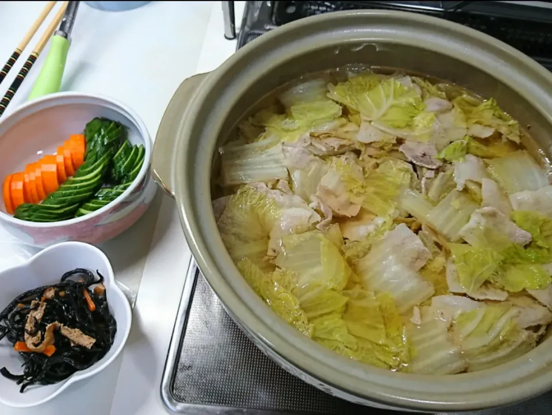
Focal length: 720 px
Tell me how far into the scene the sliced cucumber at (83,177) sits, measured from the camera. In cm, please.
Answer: Roughly 55.5 cm.
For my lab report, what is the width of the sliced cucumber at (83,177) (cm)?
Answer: roughly 3.4 cm
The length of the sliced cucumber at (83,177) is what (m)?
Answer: It's 0.095 m long.
